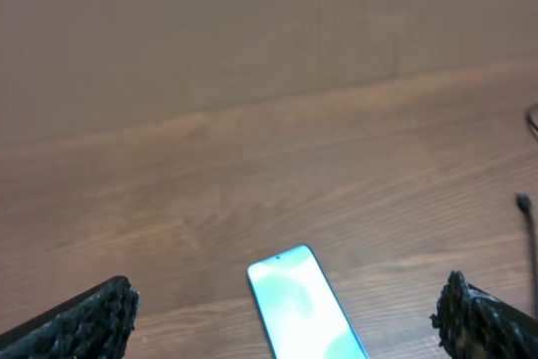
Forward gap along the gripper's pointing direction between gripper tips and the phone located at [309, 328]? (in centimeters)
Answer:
13.7 centimeters
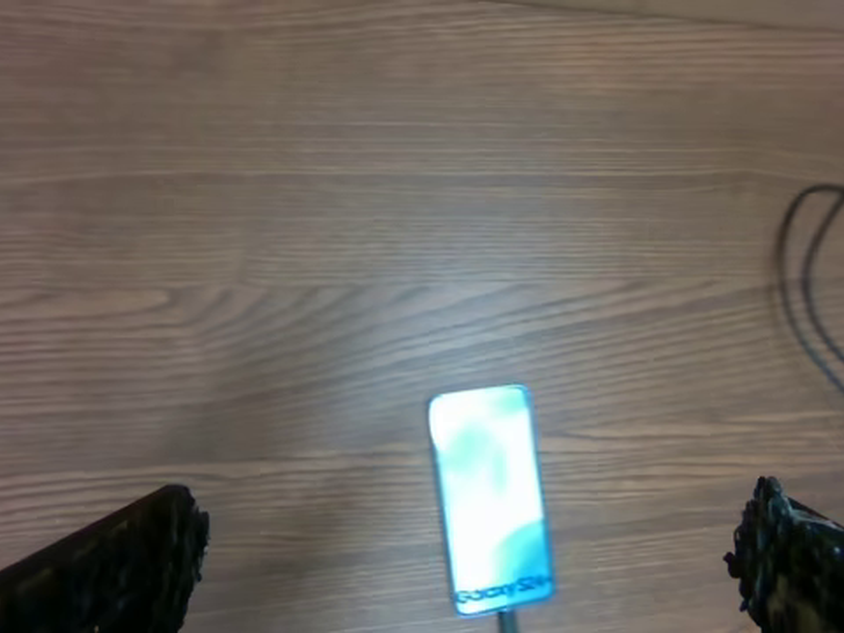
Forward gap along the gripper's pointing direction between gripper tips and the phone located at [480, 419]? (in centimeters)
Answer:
27.9 centimeters
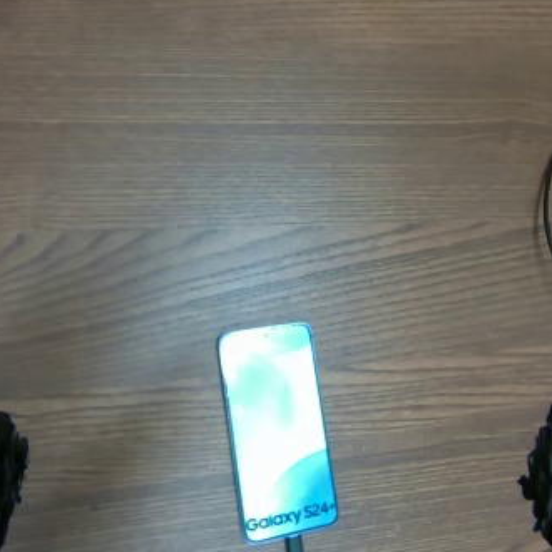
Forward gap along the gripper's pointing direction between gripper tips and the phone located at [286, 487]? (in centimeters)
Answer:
22.1 centimeters
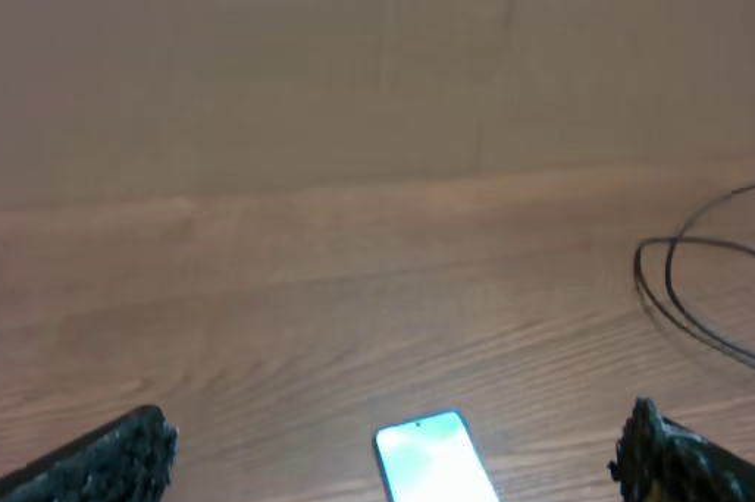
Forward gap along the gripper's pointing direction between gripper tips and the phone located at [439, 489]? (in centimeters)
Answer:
16.9 centimeters
